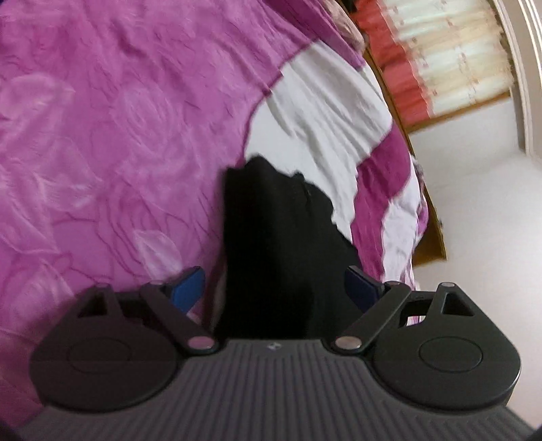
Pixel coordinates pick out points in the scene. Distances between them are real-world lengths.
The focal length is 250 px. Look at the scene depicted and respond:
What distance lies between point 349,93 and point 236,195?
0.50 m

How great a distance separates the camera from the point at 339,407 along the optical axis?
0.04m

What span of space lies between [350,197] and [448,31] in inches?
108.40

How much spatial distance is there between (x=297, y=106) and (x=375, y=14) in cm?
257.2

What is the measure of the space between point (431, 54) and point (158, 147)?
2930 mm

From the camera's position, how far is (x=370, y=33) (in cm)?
201.1

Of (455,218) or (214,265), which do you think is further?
(455,218)

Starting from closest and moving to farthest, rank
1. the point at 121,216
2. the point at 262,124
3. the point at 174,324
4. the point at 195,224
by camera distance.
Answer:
the point at 174,324 < the point at 121,216 < the point at 195,224 < the point at 262,124

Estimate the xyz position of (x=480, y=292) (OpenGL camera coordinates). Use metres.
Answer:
(1.828, -0.743, -1.587)

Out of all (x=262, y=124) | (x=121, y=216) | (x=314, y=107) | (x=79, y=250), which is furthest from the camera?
(x=314, y=107)

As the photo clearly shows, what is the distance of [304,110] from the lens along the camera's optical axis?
1.411ft

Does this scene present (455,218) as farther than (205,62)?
Yes

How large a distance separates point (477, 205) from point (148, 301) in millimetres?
3205

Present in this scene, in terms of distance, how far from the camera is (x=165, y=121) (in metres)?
0.17

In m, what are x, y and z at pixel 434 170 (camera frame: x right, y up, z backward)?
(2.107, 0.507, -2.813)

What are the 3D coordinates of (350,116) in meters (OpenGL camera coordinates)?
(0.183, 0.225, -0.566)

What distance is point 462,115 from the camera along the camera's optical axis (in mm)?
2243

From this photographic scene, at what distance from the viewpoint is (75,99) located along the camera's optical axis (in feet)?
0.33

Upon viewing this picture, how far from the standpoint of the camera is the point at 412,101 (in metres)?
2.29

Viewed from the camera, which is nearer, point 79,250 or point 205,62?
point 79,250

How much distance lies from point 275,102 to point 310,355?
0.34 metres

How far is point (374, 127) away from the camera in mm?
586

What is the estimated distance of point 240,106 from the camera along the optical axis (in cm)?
26.8
